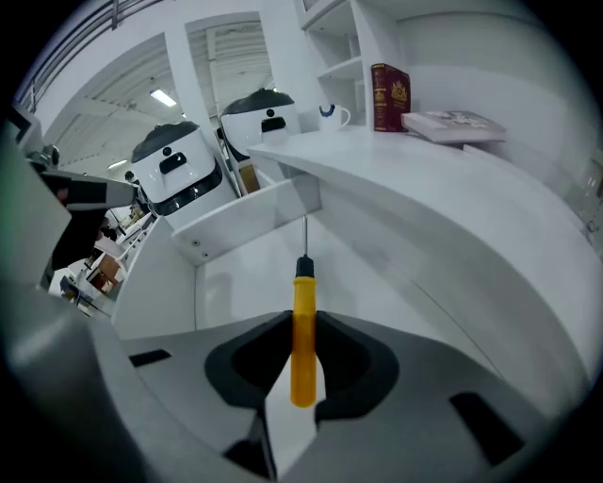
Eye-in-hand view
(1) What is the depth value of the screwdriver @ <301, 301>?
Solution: 4.3 in
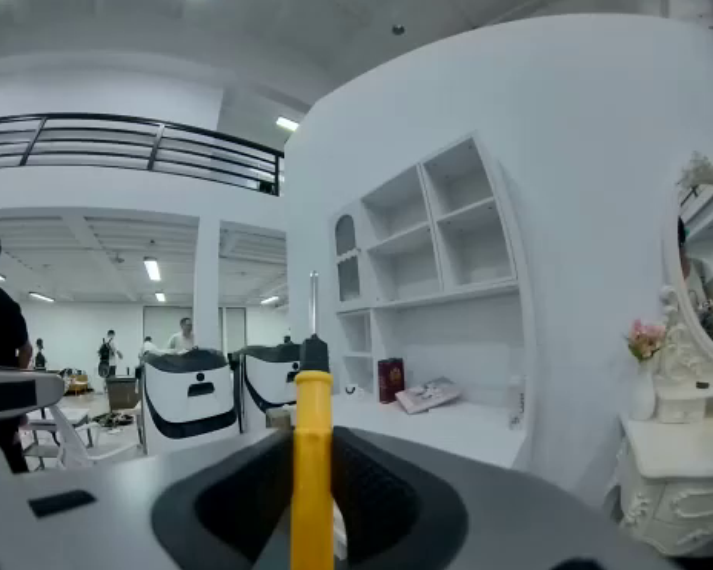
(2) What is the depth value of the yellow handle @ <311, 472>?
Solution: 3.4 in
